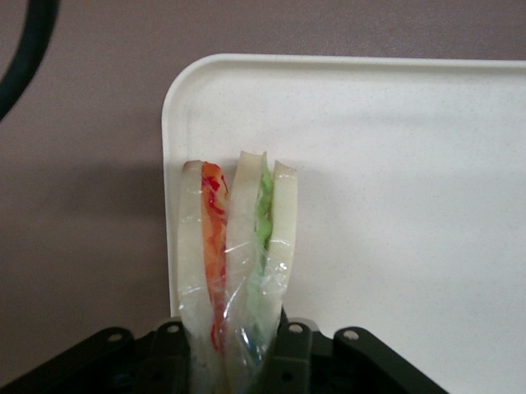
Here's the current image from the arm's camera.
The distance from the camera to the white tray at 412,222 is 19 centimetres.
